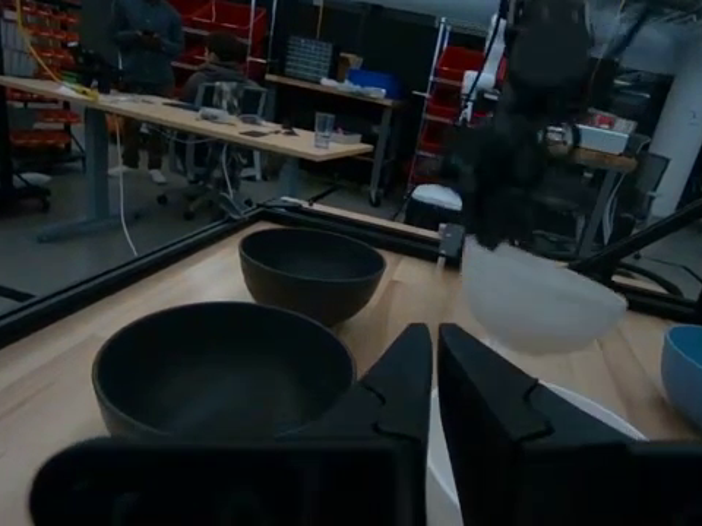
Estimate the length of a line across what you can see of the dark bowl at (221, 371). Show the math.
Real size ~ 14.7 cm
Edge pixels: (92, 371), (354, 371)
Apparent size = 354 - 92 = 262 px
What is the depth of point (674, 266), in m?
3.531
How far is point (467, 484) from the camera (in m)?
0.081
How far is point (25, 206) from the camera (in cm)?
304.0
